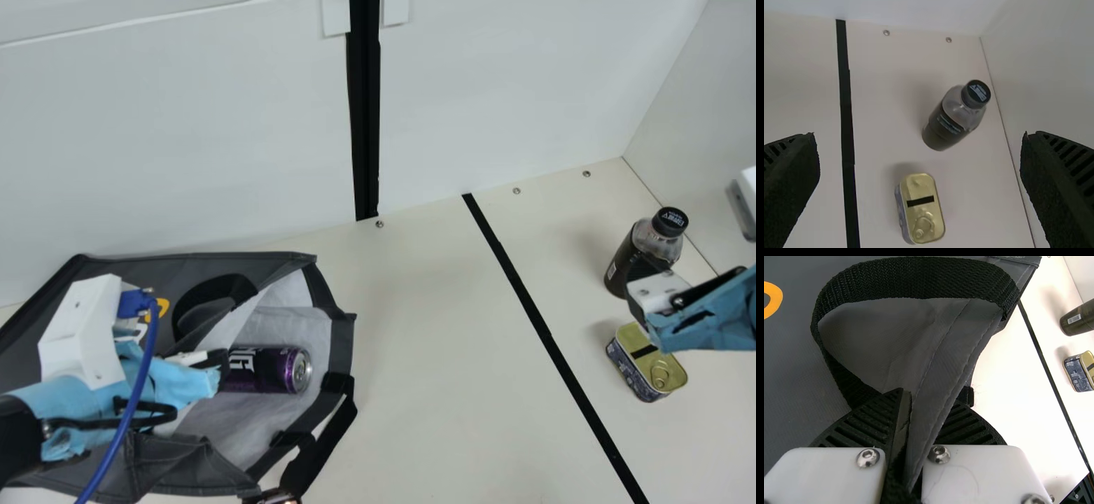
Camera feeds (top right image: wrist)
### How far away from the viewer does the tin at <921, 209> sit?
Around 43.9 cm.

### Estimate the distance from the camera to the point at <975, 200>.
52.3 cm, roughly.

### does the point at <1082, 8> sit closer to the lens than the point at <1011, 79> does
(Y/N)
Y.

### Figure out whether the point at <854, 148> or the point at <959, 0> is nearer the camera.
It looks like the point at <854, 148> is nearer.

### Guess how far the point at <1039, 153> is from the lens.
That's 9.6 cm.

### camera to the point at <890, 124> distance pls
I'd estimate 52.7 cm.

